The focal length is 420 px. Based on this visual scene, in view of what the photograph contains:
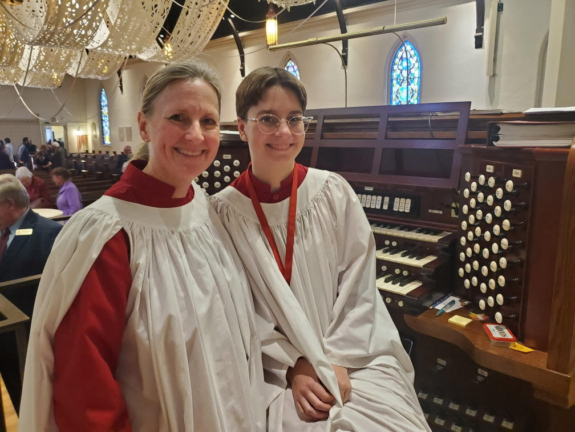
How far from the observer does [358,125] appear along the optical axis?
3.28m

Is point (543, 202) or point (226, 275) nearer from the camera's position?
point (226, 275)

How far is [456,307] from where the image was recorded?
2.34 meters

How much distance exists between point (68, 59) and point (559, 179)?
3.74 metres

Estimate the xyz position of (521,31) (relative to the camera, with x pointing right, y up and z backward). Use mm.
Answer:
(3627, 2850, -6430)

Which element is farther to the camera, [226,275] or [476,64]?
[476,64]

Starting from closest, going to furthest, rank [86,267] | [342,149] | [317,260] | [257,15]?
[86,267]
[317,260]
[342,149]
[257,15]

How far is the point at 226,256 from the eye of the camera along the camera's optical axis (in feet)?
4.67

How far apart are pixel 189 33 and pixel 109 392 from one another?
257 centimetres

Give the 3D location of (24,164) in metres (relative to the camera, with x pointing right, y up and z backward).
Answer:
(-8.20, 1.61, -12.92)

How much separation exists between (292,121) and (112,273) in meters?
0.88

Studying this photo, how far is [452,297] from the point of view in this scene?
2.47m

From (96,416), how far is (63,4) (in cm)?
175

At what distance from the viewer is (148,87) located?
4.42 feet

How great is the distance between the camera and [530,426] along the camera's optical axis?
7.12 feet

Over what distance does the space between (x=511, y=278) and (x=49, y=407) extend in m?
1.93

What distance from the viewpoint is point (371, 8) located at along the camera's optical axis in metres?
8.11

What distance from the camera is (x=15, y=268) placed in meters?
3.38

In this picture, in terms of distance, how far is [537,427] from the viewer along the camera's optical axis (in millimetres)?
2082

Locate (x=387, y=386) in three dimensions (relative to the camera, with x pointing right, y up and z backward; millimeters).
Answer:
(356, -605, -1475)

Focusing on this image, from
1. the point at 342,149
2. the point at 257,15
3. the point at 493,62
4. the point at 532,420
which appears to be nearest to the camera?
the point at 532,420

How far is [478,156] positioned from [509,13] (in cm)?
564

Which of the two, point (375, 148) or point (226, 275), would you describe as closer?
point (226, 275)
